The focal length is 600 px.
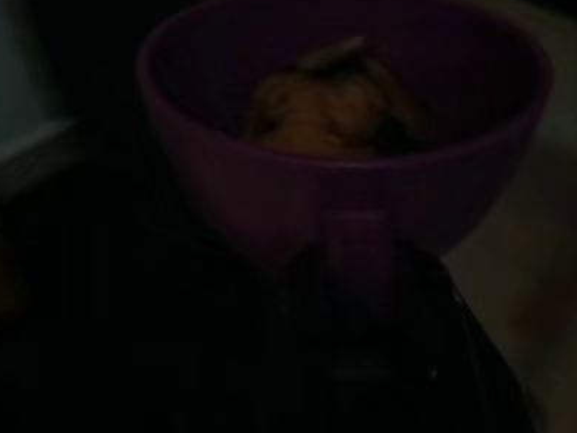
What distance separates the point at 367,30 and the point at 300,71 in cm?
3.0

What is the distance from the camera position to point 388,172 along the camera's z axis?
9.6 cm

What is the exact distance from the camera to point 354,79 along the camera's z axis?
0.158 m

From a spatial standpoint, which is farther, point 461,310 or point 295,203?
point 295,203

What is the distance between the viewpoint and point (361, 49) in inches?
6.91

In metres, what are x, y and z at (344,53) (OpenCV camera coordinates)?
(0.016, -0.046, 0.165)

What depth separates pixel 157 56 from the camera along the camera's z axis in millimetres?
150

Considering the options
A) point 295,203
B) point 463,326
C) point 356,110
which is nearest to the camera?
point 463,326

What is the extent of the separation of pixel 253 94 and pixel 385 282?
94 mm

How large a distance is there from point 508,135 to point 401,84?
7.3 centimetres

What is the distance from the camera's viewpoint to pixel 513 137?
0.108m

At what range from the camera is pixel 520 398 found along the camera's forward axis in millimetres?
70

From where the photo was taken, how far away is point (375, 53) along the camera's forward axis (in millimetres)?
178

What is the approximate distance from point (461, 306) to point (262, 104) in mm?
91

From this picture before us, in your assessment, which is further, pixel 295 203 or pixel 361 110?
pixel 361 110

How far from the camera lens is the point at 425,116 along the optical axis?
0.554 feet

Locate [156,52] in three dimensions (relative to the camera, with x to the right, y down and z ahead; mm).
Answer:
(-33, -41, 149)

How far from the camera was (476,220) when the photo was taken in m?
0.132

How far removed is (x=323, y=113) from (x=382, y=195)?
0.180 ft

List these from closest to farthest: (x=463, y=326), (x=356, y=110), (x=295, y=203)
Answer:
(x=463, y=326) → (x=295, y=203) → (x=356, y=110)

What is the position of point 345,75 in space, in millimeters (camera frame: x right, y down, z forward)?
(15, -38, 159)

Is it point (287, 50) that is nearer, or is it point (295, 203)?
point (295, 203)

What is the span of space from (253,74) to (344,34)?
3.0 cm
